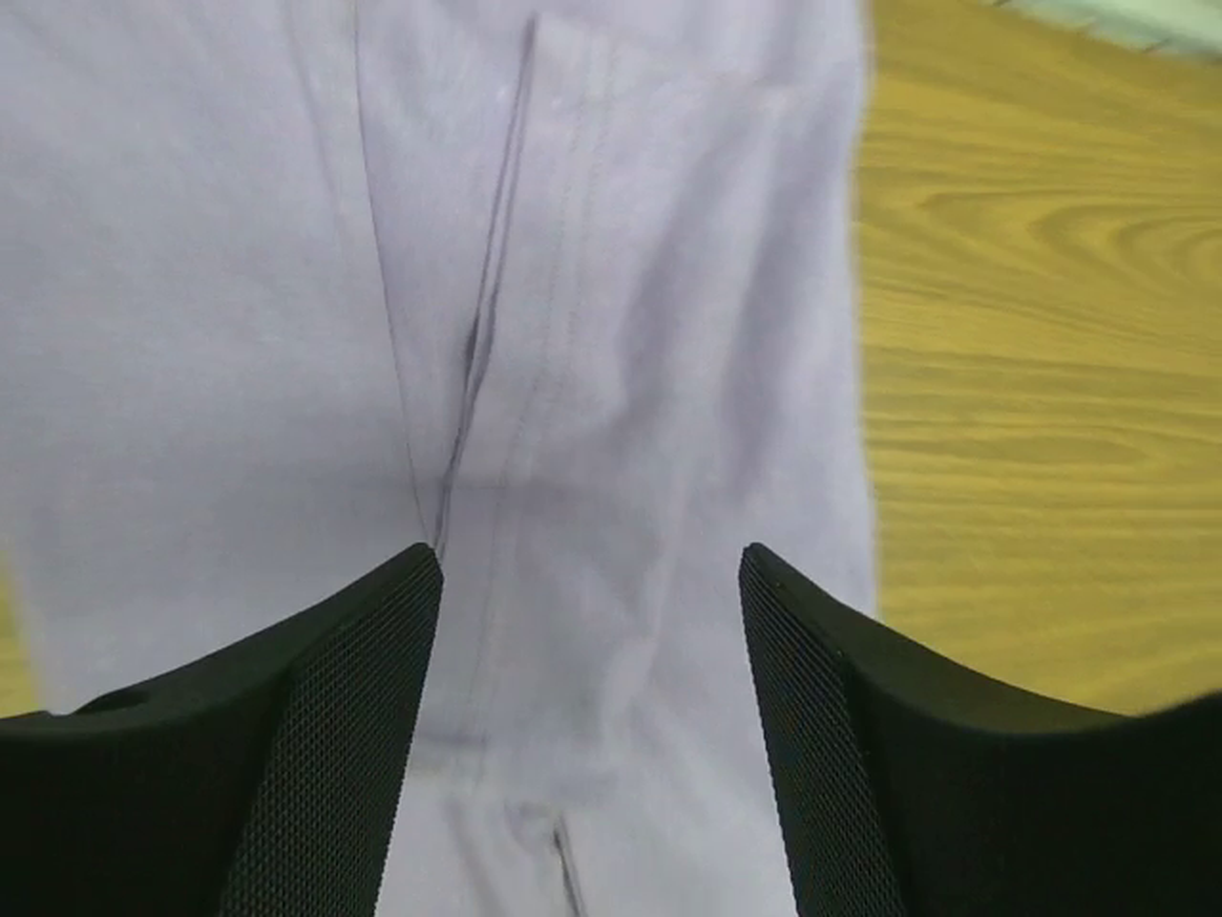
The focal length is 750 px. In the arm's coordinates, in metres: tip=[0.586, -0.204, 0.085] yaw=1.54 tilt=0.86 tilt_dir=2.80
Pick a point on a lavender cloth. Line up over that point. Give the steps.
Lavender cloth: pixel (631, 287)
Where the gripper would land: (522, 510)
Gap right in the image: about 0.031 m
Gap up in the image: about 0.062 m
Image right, in the arm's axes = (cos(yaw), sin(yaw)) = (cos(1.54), sin(1.54)) = (0.031, 1.000)
Image up, in the arm's axes = (-sin(yaw), cos(yaw)) = (-1.000, 0.031)
Move = gap right * image right + gap up * image up = 0.031 * (0.031, 1.000) + 0.062 * (-1.000, 0.031) = (-0.061, 0.033) m
Target = tip + move = (0.586, -0.204) + (-0.061, 0.033) = (0.525, -0.171) m
Length of the move = sqrt((-0.061)^2 + 0.033^2) = 0.069 m
Lined up before moving (within 0.02 m)? 0.069 >= 0.02, so no
